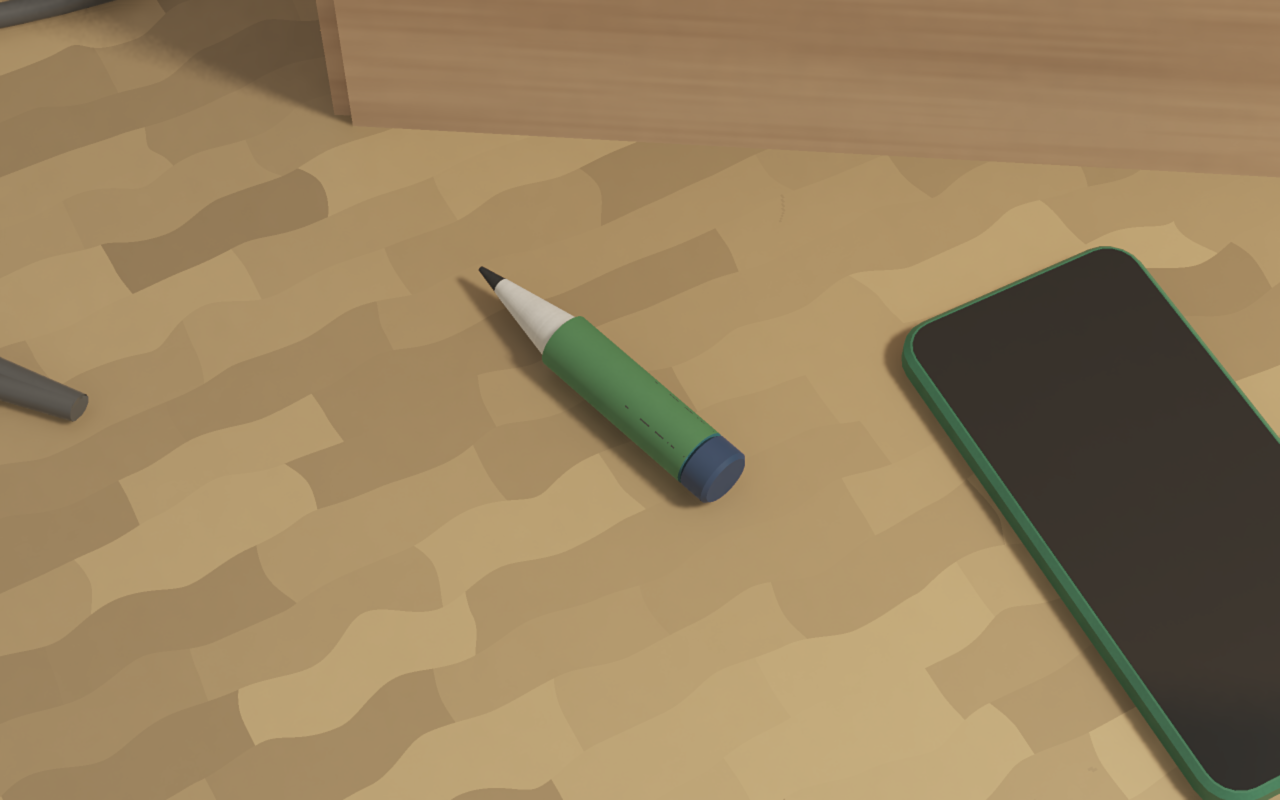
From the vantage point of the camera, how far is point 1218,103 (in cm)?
57.2

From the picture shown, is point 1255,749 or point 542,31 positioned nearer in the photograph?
point 1255,749

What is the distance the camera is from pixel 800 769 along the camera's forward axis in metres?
0.503

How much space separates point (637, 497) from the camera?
0.540 m

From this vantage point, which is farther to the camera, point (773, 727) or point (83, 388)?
point (83, 388)

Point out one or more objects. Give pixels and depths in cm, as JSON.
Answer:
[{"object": "marker", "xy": [625, 393], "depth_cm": 53.9}]

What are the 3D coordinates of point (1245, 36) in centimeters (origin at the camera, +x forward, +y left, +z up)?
(55.1, -14.8, 8.9)

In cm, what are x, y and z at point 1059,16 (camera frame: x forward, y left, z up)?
(54.9, -10.2, 9.3)

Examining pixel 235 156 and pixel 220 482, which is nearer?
pixel 220 482

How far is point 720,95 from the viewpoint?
1.908 ft

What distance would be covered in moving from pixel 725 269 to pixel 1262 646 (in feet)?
0.534

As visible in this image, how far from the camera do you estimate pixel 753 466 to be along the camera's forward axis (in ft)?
1.789

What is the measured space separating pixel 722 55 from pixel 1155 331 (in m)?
0.128

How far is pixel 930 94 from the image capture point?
576 mm

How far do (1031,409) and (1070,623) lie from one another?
54 mm

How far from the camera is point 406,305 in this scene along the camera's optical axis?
570 millimetres

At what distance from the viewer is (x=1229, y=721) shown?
501 mm

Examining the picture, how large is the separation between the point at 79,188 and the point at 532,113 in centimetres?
12.0
